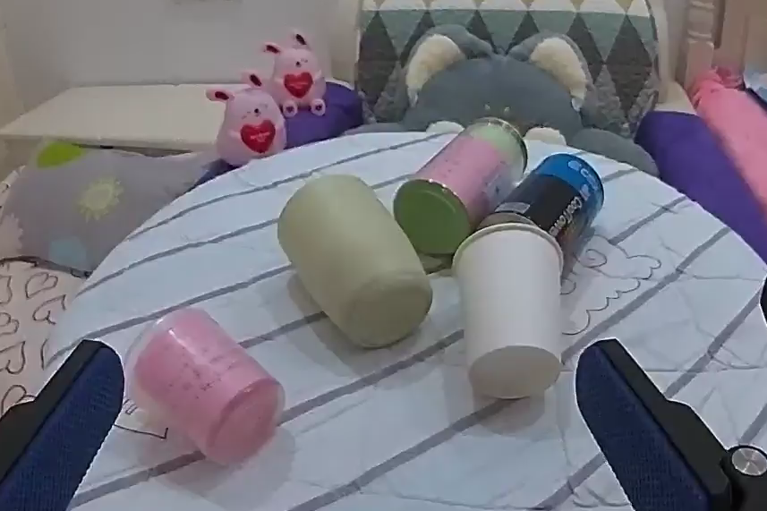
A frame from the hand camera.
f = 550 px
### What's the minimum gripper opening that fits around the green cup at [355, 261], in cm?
Maybe 7.1 cm.

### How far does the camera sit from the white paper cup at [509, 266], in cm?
Roughly 30.5 cm.

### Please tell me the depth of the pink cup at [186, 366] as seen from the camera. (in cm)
About 25.8 cm from the camera.

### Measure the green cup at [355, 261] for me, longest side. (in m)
Approximately 0.120 m.

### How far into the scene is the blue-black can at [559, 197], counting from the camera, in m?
About 0.370 m from the camera.

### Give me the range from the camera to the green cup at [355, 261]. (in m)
Somewhere near 0.326 m.

